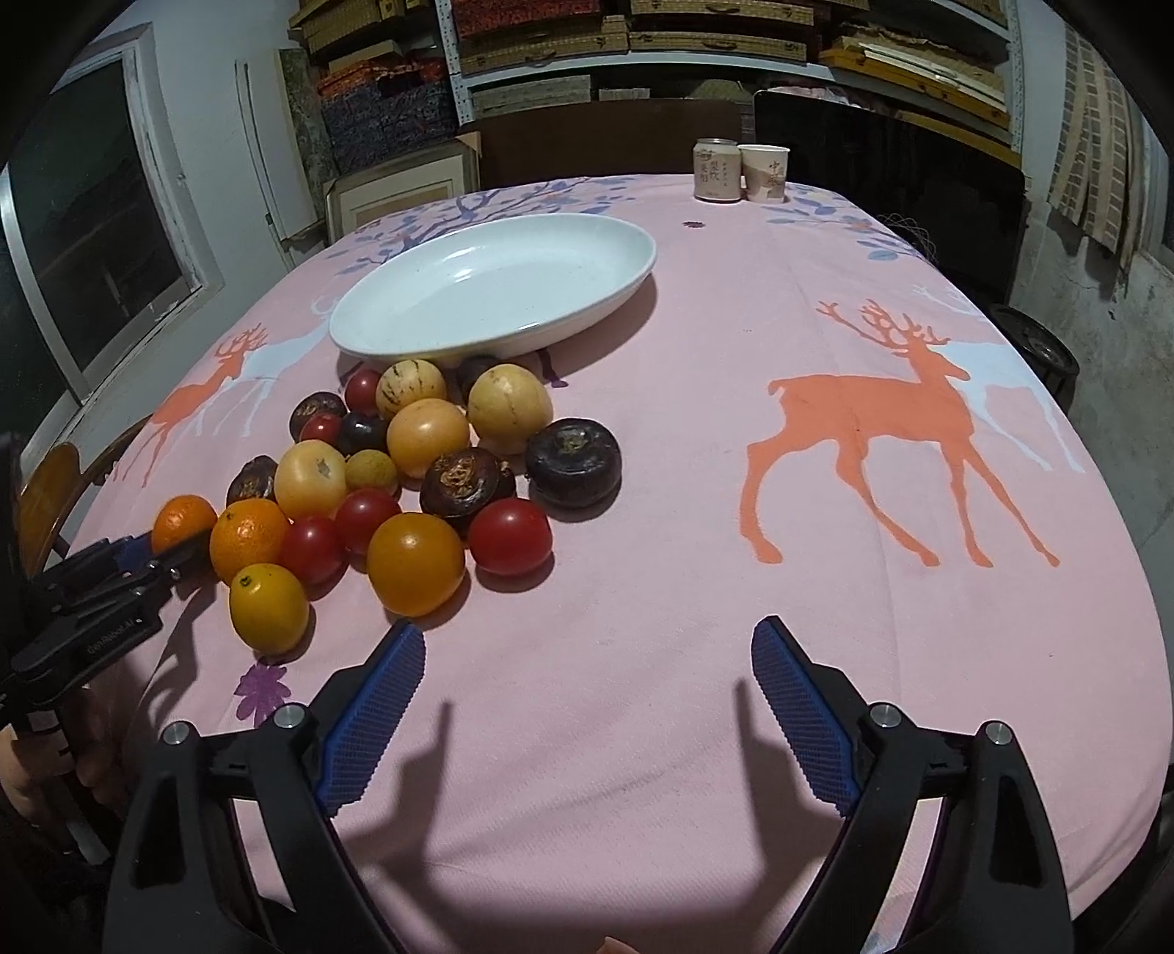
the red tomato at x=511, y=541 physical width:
1.2 inches
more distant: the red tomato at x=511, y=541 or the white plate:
the white plate
